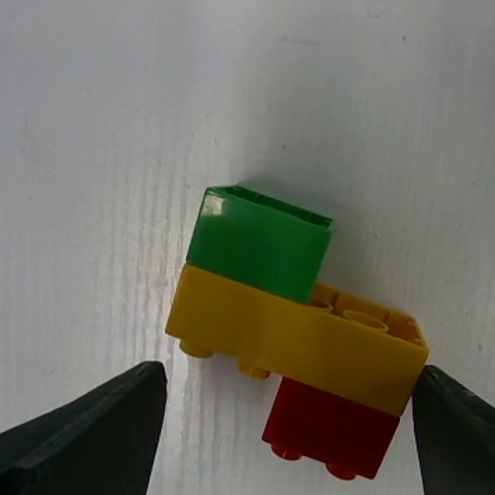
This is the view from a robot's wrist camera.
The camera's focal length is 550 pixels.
Query: When the yellow lego at pixel (343, 344) is spotted before the green brick at pixel (256, 239) during a straight side-to-side glance across the photo, toward which side, right or left, is the glance moving?
Result: left
Query: From the viewpoint of someone looking back toward the camera, is the green brick at pixel (256, 239) left of the yellow lego at pixel (343, 344)?
Result: no
